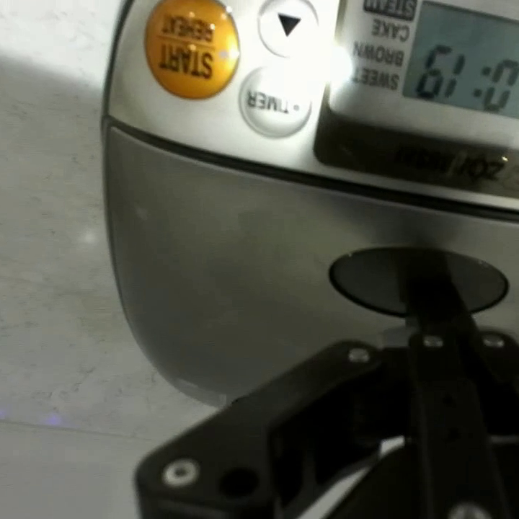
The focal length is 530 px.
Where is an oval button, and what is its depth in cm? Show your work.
Location: (190, 33)
Endpoints: (145, 49), (238, 49)
Apparent size = 238 − 145 = 93 px
Actual size ≈ 2.4 cm
Depth = focal length × actual size ÷ apparent size = 530 × 2.4 ÷ 93 = 13.7 cm
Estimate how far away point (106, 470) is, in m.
0.566
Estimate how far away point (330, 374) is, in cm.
11.2
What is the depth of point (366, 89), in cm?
13.4
